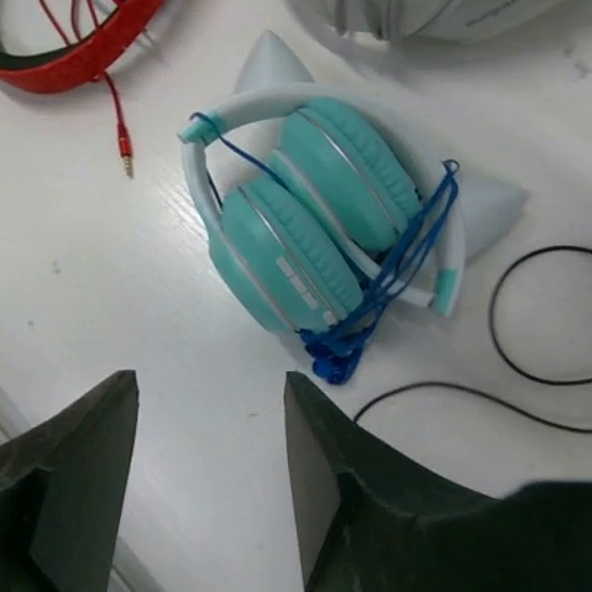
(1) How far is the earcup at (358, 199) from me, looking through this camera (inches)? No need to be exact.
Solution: 11 in
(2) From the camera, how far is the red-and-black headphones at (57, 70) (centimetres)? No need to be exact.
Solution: 37 cm
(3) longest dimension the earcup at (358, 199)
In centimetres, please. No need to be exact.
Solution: 8 cm
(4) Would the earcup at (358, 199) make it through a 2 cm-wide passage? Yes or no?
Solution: no
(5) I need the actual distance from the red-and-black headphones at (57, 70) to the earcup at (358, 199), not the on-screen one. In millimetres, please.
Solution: 226 mm
